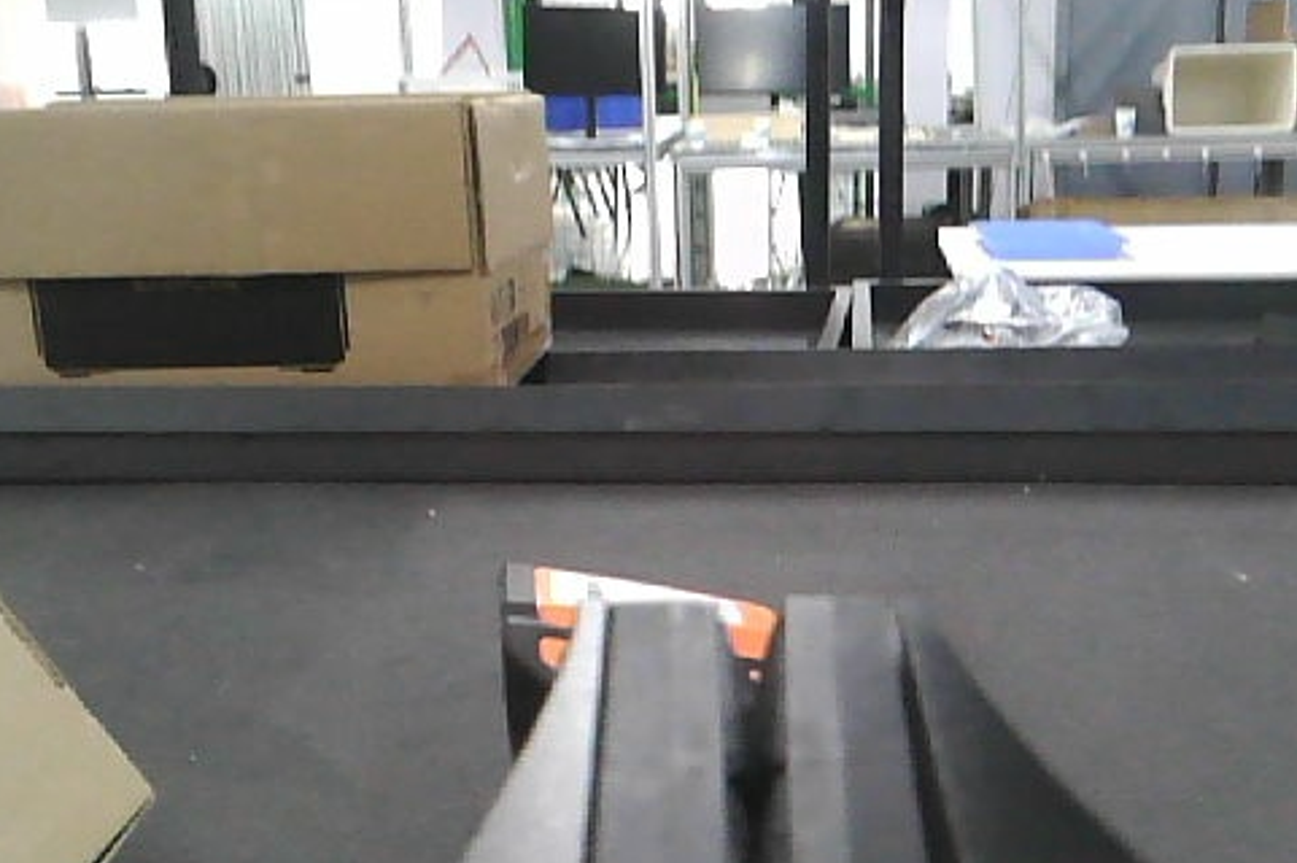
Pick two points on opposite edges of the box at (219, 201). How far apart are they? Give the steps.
Actual span: about 22.6 cm
Edge pixels: (219, 101), (219, 381)
Span in the image = 381 - 101 = 280 px
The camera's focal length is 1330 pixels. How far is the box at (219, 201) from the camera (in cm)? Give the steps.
Depth = focal length * actual span / span in the image = 1330 * 22.6 / 280 = 107.4 cm
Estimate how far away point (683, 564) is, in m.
0.871
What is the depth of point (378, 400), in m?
1.040
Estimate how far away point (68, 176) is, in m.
1.041
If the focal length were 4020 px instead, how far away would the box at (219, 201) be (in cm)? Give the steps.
Depth = focal length * actual span / span in the image = 4020 * 22.6 / 280 = 324.5 cm
